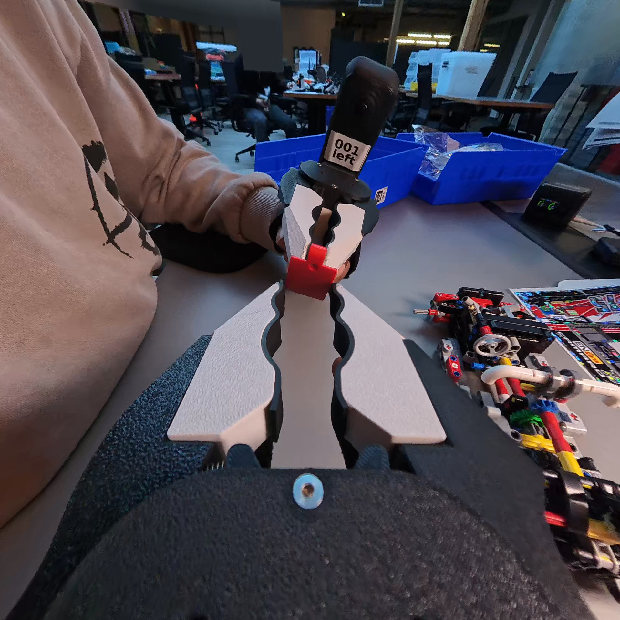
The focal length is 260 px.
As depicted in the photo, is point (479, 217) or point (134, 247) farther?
point (479, 217)

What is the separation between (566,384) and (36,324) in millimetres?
335

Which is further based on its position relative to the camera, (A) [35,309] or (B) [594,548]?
(A) [35,309]

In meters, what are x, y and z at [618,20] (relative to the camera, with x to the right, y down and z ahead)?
(3.875, -3.632, 3.263)

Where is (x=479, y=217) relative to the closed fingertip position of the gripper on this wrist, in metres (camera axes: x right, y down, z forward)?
(0.336, -0.169, 0.362)

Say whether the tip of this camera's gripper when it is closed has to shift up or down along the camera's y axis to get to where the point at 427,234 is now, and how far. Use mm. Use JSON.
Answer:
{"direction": "up", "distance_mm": 115}

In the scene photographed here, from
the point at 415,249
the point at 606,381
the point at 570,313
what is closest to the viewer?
the point at 606,381

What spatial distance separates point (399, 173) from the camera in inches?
19.69

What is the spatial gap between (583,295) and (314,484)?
1.420 ft

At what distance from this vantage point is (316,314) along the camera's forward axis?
0.956 feet

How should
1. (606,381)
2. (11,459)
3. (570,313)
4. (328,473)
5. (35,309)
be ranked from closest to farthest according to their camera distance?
1. (328,473)
2. (11,459)
3. (35,309)
4. (606,381)
5. (570,313)

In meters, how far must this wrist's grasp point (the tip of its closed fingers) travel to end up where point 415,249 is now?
0.316

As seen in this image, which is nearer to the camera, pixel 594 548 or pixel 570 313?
pixel 594 548

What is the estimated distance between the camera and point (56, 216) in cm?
19.0

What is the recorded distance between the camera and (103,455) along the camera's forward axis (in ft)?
0.193

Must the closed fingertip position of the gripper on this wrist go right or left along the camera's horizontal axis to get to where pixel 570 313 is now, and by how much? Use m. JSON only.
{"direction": "right", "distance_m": 0.299}

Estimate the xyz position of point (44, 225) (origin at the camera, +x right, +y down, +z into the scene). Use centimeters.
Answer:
(-18.5, -5.9, 18.1)

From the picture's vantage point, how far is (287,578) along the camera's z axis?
0.131ft

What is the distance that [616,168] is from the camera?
11.592 ft

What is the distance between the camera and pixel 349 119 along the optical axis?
22.1 centimetres

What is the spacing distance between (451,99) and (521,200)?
329.9 cm

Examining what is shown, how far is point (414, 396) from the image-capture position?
0.239ft

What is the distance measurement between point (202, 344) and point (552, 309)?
387mm

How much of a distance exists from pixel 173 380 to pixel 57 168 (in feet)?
0.735

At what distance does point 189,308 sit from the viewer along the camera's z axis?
0.961 feet

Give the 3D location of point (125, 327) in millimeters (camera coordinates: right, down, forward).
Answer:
(-168, 16, 237)

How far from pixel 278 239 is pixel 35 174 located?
168 millimetres
